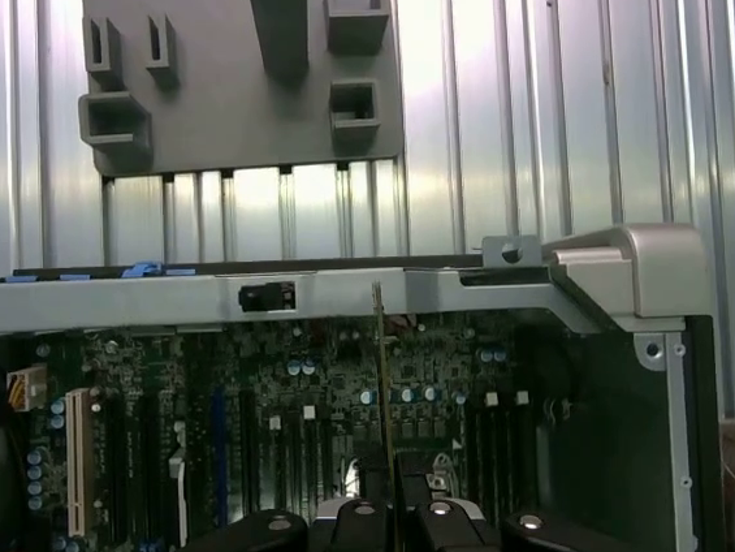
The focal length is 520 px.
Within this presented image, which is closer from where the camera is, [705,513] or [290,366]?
[705,513]

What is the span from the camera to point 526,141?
37.3cm

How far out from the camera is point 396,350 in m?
0.33

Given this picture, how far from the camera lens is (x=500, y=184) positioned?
368 mm

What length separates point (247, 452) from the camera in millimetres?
322

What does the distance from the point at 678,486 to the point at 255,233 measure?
270mm

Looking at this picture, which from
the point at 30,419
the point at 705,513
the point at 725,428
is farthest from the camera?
the point at 725,428

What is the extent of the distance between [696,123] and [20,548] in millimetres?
534

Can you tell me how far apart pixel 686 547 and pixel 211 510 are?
23.5 cm

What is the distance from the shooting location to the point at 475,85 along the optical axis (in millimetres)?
371

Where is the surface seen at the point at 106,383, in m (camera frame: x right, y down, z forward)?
(-0.163, 0.067, 0.316)

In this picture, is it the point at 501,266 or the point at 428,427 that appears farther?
the point at 428,427

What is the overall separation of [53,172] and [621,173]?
1.308 ft

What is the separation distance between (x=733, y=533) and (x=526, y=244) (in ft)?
1.06

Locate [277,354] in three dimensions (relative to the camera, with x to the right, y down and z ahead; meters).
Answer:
(-0.058, 0.050, 0.329)

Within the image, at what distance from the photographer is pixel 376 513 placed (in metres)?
0.11

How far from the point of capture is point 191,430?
264 millimetres

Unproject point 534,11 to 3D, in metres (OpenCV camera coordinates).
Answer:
(0.123, -0.196, 0.379)

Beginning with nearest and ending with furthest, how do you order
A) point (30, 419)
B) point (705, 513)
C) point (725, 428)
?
point (705, 513) → point (30, 419) → point (725, 428)

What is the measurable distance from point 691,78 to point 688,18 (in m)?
0.05

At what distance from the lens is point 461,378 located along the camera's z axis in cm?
33.9

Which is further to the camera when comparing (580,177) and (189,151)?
(580,177)

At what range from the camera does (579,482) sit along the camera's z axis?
286mm
